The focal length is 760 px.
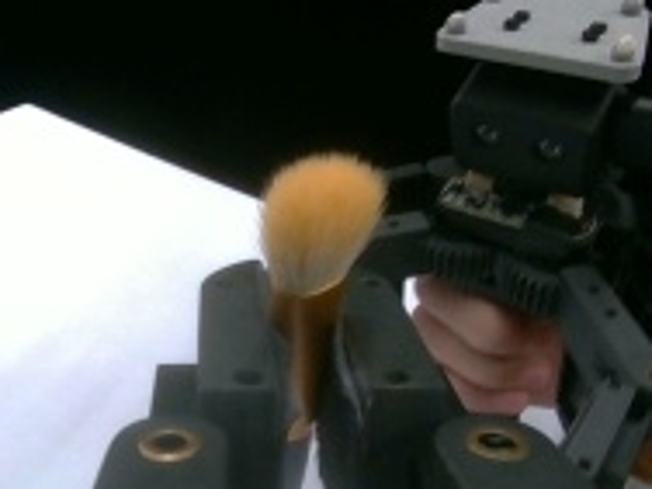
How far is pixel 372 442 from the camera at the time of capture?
3.05 inches

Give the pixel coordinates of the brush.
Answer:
(320, 234)

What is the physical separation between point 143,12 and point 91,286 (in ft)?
2.366

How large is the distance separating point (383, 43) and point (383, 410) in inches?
34.47

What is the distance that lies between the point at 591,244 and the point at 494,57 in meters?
0.062

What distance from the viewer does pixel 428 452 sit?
73mm

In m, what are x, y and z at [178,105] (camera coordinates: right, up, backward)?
(-0.214, 0.200, -1.076)

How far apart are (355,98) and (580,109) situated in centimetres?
75.3

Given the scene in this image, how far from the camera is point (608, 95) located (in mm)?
213

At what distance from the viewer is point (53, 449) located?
0.318m

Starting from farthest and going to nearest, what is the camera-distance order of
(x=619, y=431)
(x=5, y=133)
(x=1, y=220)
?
1. (x=5, y=133)
2. (x=1, y=220)
3. (x=619, y=431)

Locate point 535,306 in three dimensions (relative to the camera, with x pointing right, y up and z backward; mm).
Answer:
(59, -18, -226)

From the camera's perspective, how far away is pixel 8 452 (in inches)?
12.16

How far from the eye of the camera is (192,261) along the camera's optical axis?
49.2cm

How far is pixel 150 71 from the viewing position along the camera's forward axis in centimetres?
107.9

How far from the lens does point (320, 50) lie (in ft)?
3.112

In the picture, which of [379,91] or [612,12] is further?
[379,91]

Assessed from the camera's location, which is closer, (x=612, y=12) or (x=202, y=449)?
(x=202, y=449)
